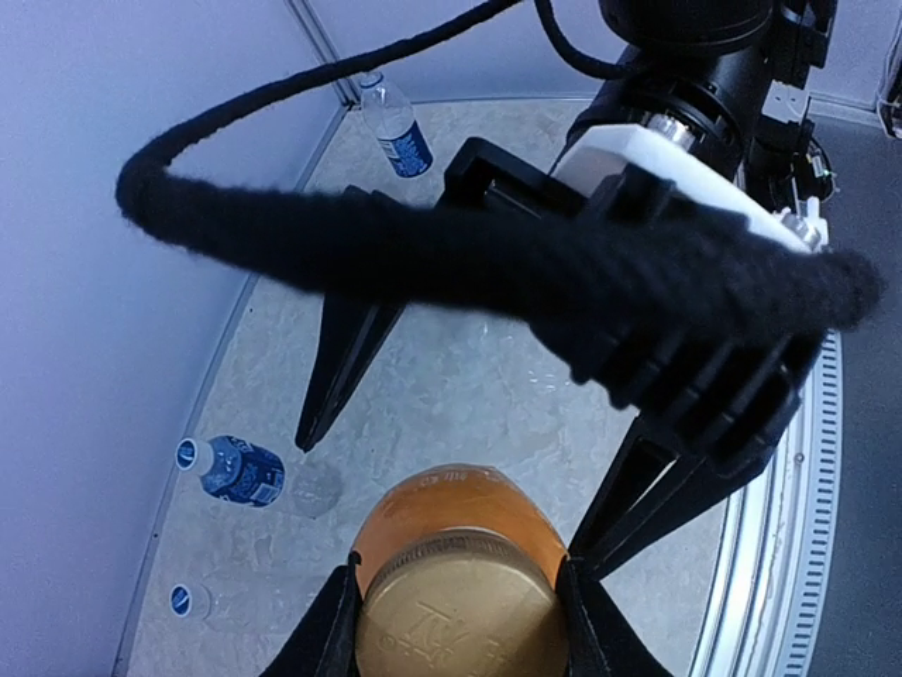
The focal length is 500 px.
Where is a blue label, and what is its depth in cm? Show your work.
Location: (409, 154)
Endpoints: (391, 162), (426, 143)
Span in pixels = √((426 − 391)² + (162 − 143)²) = 40 px
True span ≈ 5.3 cm
Depth = focal length × true span / span in pixels = 500 × 5.3 / 40 = 66.2 cm
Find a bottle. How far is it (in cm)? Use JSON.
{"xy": [386, 106], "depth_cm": 56.7}
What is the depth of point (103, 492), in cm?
55.5
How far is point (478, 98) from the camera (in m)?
0.84
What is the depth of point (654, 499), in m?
0.13
